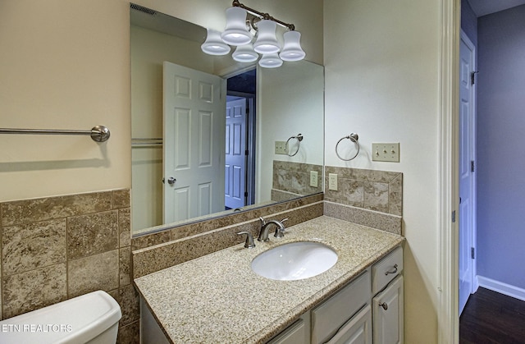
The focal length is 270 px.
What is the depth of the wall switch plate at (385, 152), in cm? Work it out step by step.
Edge pixels: (371, 152), (399, 152)
Actual size ≈ 15.9 cm
Apparent size = 399 − 371 = 28 px
Depth = focal length × actual size / apparent size = 270 × 15.9 / 28 = 153.3 cm
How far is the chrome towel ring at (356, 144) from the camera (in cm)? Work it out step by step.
Edge pixels: (350, 133), (350, 161)
Actual size ≈ 16.9 cm
Apparent size = 161 − 133 = 28 px
Depth = focal length × actual size / apparent size = 270 × 16.9 / 28 = 163.0 cm
